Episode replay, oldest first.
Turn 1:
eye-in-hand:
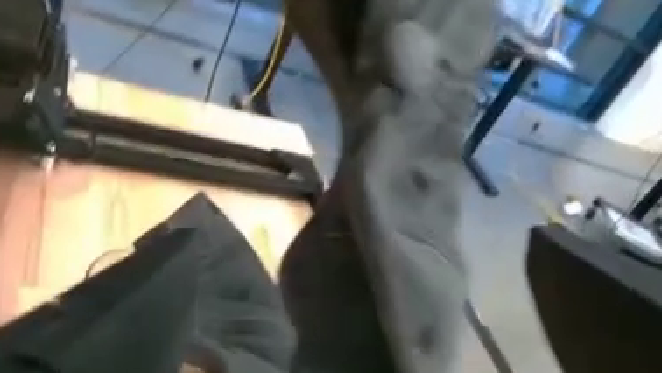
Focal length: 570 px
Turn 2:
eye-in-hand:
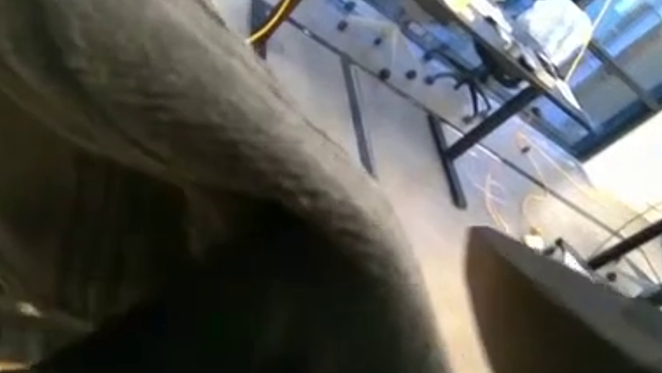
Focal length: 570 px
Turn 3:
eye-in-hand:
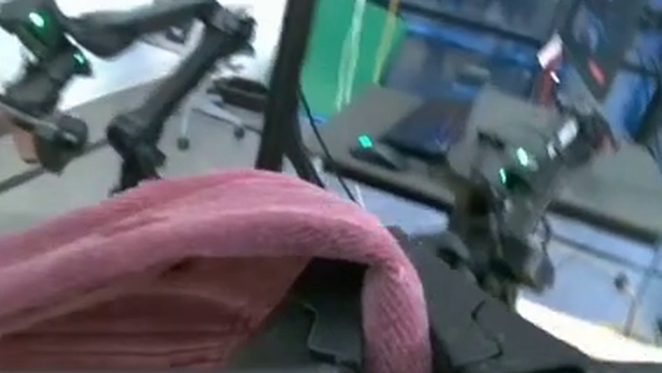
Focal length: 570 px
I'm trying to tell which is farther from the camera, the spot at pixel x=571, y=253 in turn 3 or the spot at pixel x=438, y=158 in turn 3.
spot at pixel x=571, y=253 in turn 3
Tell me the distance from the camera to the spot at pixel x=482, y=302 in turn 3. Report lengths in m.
0.08
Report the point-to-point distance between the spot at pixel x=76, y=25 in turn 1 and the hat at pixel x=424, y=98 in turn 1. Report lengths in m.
2.78
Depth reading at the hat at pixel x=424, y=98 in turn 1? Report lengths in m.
0.16
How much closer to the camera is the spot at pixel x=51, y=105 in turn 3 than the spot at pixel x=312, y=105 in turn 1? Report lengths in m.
2.23
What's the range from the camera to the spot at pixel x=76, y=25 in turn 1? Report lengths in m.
2.56
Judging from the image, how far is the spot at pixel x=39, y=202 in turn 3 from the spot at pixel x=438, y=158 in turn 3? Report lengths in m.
1.87
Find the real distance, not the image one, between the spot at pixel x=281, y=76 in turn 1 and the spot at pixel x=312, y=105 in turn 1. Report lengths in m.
0.29
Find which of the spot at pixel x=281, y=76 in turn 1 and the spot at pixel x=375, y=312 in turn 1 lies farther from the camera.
spot at pixel x=281, y=76 in turn 1
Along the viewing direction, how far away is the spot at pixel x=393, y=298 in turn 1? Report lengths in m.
0.16
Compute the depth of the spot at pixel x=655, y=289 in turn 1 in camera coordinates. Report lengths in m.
0.08
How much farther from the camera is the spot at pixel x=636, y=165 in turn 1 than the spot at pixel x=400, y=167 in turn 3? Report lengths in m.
3.75
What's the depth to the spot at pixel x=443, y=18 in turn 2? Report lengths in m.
2.24
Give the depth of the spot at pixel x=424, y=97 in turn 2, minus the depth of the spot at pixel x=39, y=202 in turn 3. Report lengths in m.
1.19
